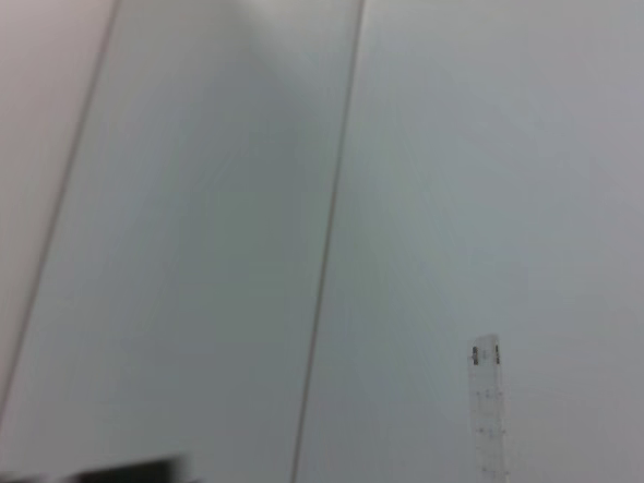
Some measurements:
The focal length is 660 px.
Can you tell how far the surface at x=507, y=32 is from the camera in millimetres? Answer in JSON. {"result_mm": 556}
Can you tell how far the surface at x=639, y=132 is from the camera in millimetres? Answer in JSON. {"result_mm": 461}
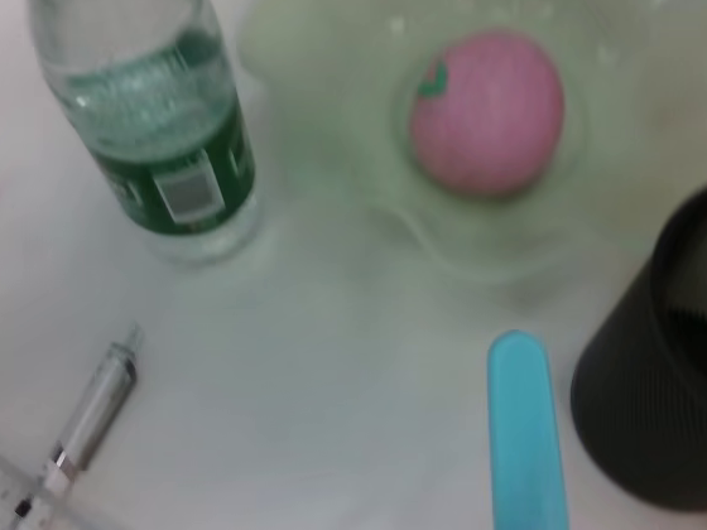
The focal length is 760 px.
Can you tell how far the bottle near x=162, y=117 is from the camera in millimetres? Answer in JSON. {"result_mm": 250}
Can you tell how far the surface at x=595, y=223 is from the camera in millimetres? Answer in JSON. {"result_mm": 338}
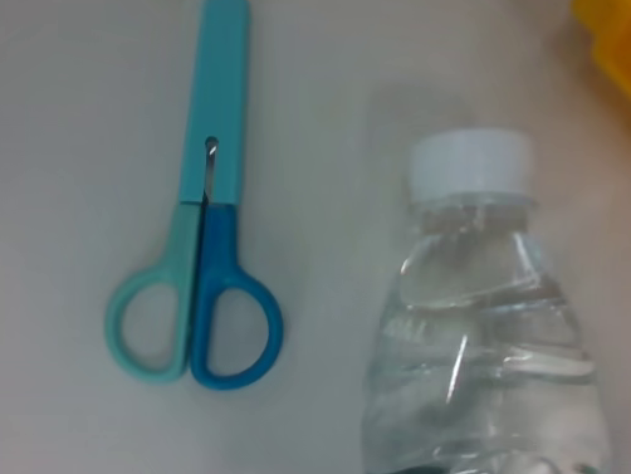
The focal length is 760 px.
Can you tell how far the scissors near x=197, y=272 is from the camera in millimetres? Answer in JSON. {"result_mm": 225}
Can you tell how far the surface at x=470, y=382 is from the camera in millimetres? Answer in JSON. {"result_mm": 184}
